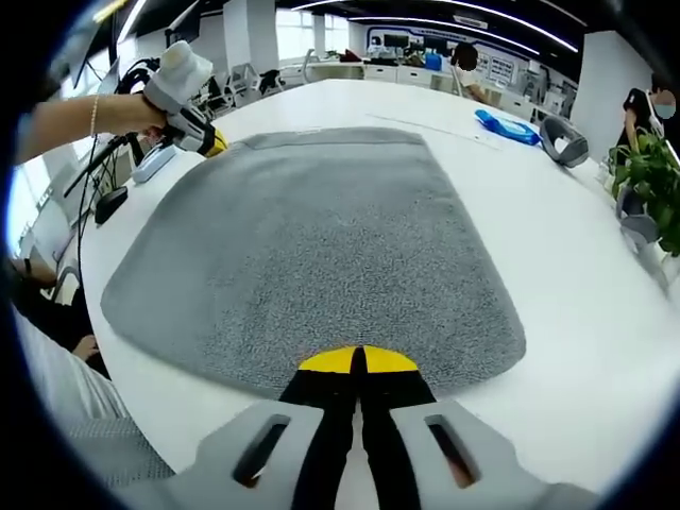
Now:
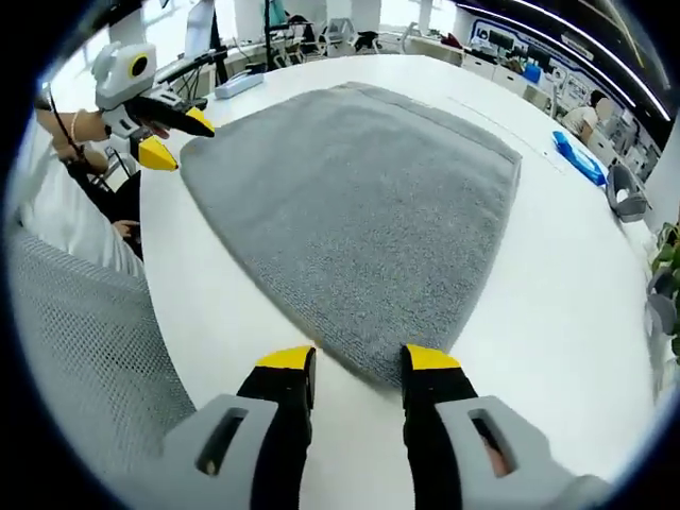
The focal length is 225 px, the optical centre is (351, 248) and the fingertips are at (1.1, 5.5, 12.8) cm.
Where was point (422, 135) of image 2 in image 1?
[333, 160]
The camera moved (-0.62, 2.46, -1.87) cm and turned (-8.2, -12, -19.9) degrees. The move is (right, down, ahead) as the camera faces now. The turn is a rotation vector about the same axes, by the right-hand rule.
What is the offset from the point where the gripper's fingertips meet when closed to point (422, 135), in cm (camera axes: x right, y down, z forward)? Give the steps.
Match in image 1: (333, 160)
Lens distortion: too large to triangulate
Estimated depth: about 25.2 cm
Right of the camera: about 9.0 cm
Down from the camera: about -14.4 cm
From the fingertips = (right, down, depth) - fingertips = (9.0, -14.4, 25.2) - (1.1, 5.5, 12.8) = (7.9, -19.9, 12.4) cm
Is that point where the fingertips would close? no
